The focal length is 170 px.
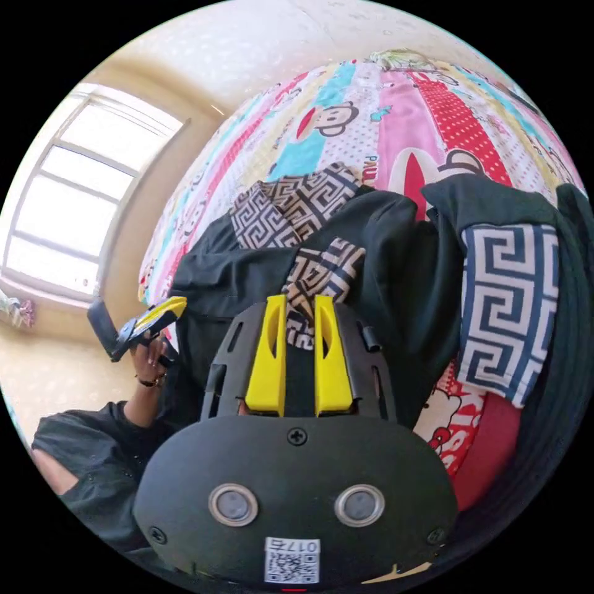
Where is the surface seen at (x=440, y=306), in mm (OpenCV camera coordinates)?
(107, 1, 106)

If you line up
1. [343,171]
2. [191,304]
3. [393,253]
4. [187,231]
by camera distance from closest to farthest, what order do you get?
[393,253] < [343,171] < [191,304] < [187,231]

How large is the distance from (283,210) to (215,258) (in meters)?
0.144

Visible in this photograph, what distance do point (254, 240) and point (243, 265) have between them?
0.041 m

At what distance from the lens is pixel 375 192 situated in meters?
0.156

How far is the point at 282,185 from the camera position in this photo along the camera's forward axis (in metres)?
0.248

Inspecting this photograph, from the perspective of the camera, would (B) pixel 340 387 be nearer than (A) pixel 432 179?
Yes

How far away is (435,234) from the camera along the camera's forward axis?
0.121m

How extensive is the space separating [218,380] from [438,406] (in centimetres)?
16.4

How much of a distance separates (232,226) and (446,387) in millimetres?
359

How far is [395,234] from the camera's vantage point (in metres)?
0.124

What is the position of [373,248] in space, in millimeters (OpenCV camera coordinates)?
(62, -47, 132)

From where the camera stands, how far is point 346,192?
181 millimetres

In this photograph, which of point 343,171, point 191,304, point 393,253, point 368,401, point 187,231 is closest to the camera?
point 368,401

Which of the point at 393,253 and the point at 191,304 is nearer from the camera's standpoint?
the point at 393,253

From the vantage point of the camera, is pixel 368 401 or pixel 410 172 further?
pixel 410 172

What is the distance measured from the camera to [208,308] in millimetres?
270

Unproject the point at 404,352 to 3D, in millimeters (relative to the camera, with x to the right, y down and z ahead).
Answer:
(84, 37, 119)

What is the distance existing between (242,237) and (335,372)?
9.71 inches

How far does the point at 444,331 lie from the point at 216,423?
0.498 feet

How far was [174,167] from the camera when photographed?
3.123 ft

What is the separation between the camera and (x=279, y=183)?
252mm

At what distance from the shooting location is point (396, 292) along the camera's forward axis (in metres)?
0.130
